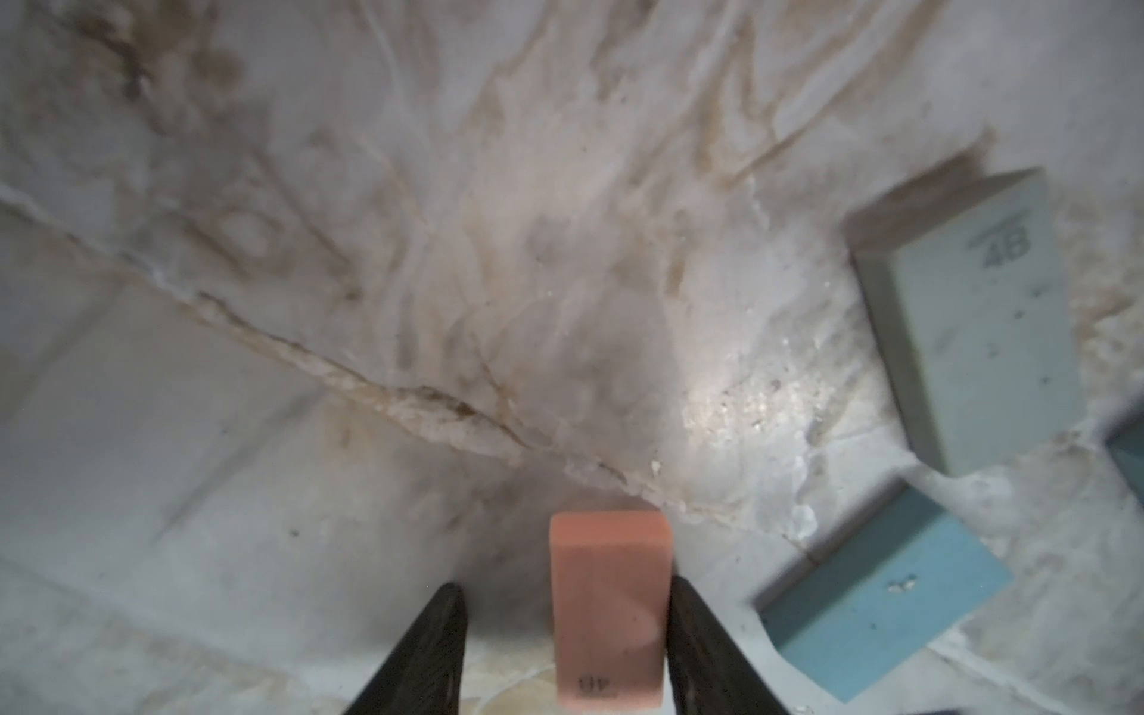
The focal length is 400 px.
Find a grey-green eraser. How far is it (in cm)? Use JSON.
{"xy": [959, 274], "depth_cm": 6.5}
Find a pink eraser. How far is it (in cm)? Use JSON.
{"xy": [609, 547], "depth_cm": 7.9}
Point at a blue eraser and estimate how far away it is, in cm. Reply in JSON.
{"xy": [911, 572], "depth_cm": 8.1}
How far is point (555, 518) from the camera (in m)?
0.086
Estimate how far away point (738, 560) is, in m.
0.092
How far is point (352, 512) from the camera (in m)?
0.088
